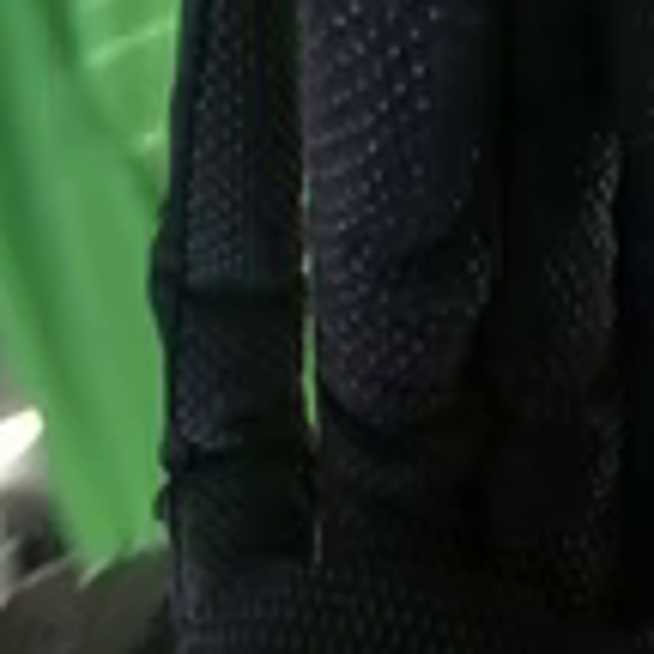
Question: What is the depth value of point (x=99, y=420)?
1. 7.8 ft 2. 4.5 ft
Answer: 2

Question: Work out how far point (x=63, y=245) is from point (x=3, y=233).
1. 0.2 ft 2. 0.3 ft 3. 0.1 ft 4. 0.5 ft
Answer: 2

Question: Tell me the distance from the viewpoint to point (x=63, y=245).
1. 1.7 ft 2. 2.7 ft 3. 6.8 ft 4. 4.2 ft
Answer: 4

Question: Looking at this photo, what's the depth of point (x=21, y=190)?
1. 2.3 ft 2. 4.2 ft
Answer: 2

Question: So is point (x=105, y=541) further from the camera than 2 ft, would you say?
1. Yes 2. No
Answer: 1

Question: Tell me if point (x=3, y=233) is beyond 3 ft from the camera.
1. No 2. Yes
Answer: 2

